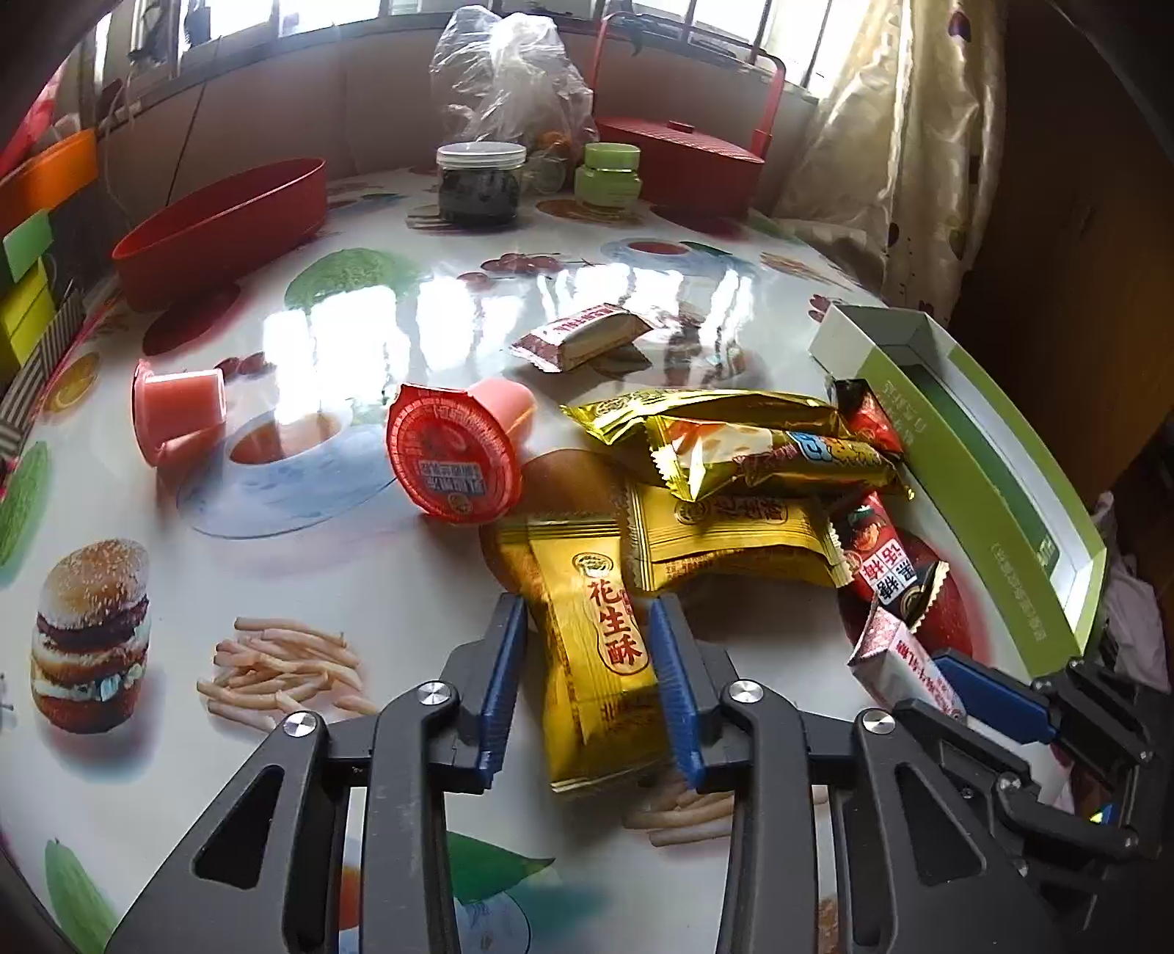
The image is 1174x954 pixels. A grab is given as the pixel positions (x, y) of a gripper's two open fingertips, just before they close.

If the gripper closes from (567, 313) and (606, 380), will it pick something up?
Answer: Yes

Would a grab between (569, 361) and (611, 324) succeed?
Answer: No

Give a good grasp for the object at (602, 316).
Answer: [[550, 310], [636, 379]]

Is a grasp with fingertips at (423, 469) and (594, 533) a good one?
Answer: No

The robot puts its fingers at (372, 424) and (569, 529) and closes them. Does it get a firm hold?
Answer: Yes

